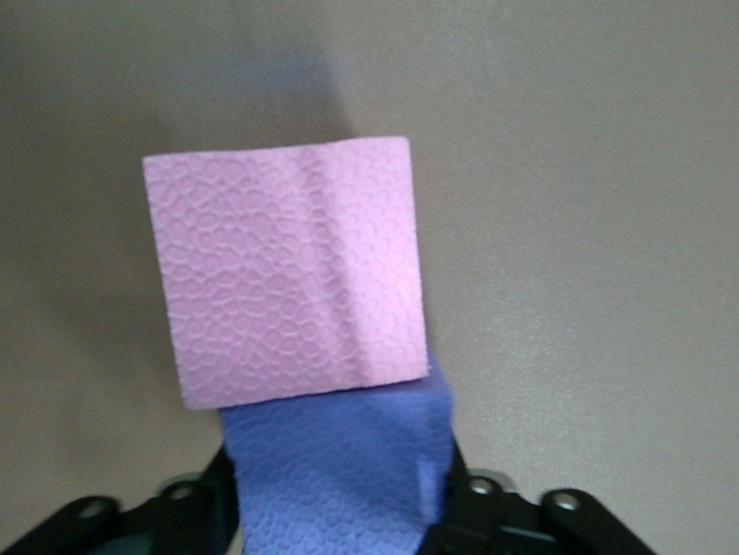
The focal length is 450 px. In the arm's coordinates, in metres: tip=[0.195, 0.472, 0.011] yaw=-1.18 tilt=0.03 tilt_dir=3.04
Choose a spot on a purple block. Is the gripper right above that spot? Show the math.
Purple block: pixel (336, 463)
Going straight down, the gripper lands at: (342, 442)
Error right in the picture ≈ 0.003 m
Error up in the picture ≈ 0.019 m (as if seen from straight overhead; perspective puts the point's pixel below the landing spot)
Picture right, in the arm's axes = (cos(yaw), sin(yaw)) = (cos(-1.18), sin(-1.18)) = (0.381, -0.925)
Picture up, in the arm's axes = (-sin(yaw), cos(yaw)) = (0.925, 0.381)
Move = error right × picture right + error up × picture up = 0.003 × (0.381, -0.925) + 0.019 × (0.925, 0.381) = (0.019, 0.004) m
Target = tip + move = (0.195, 0.472) + (0.019, 0.004) = (0.214, 0.476) m
Distance to move = √(0.019² + 0.004²) = 0.019 m
Lined up (within 0.02 m)? 0.019 < 0.02, so yes
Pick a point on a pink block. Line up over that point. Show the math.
Pink block: pixel (289, 272)
Going straight down, the gripper lands at: (342, 442)
Error right in the picture ≈ -0.007 m
Error up in the picture ≈ 0.069 m
Picture right, in the arm's axes = (cos(yaw), sin(yaw)) = (cos(-1.18), sin(-1.18)) = (0.381, -0.925)
Picture up, in the arm's axes = (-sin(yaw), cos(yaw)) = (0.925, 0.381)
Move = error right × picture right + error up × picture up = -0.007 × (0.381, -0.925) + 0.069 × (0.925, 0.381) = (0.061, 0.033) m
Target = tip + move = (0.195, 0.472) + (0.061, 0.033) = (0.256, 0.505) m
Distance to move = √(0.061² + 0.033²) = 0.069 m
Already lined up (within 0.02 m)? 0.069 ≥ 0.02, so no
